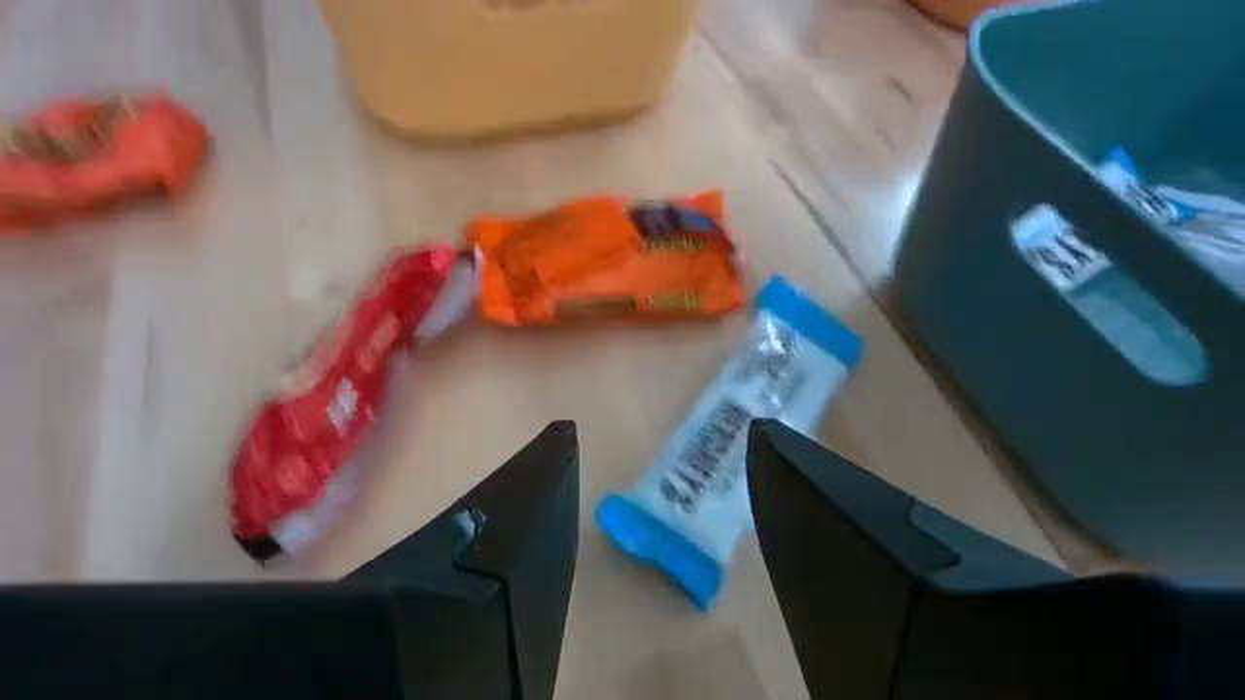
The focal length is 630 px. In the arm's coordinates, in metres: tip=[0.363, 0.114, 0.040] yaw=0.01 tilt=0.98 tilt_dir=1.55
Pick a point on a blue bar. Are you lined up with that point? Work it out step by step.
Blue bar: at (726, 461)
Where the gripper would land if it went straight down: (660, 531)
Offset right in the image ≈ 0.016 m
Offset up in the image ≈ 0.016 m
Image right, in the arm's axes = (cos(yaw), sin(yaw)) = (cos(0.01), sin(0.01)) = (1.000, 0.010)
Image up, in the arm's axes = (-sin(yaw), cos(yaw)) = (-0.010, 1.000)
Move = offset right × image right + offset up × image up = 0.016 × (1.000, 0.010) + 0.016 × (-0.010, 1.000) = (0.016, 0.016) m
Goal = tip + move = (0.363, 0.114) + (0.016, 0.016) = (0.379, 0.130) m
Length of the move = √(0.016² + 0.016²) = 0.023 m
Lined up (within 0.02 m)? 0.023 ≥ 0.02, so no
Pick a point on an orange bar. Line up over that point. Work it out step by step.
Orange bar: at (607, 261)
Where the gripper would land if it went straight down: (660, 531)
Offset right in the image ≈ -0.013 m
Offset up in the image ≈ 0.073 m
Image right, in the arm's axes = (cos(yaw), sin(yaw)) = (cos(0.01), sin(0.01)) = (1.000, 0.010)
Image up, in the arm's axes = (-sin(yaw), cos(yaw)) = (-0.010, 1.000)
Move = offset right × image right + offset up × image up = -0.013 × (1.000, 0.010) + 0.073 × (-0.010, 1.000) = (-0.014, 0.073) m
Goal = tip + move = (0.363, 0.114) + (-0.014, 0.073) = (0.349, 0.187) m
Length of the move = √((-0.014)² + 0.073²) = 0.074 m
Lined up before moving (within 0.02 m)? 0.074 ≥ 0.02, so no
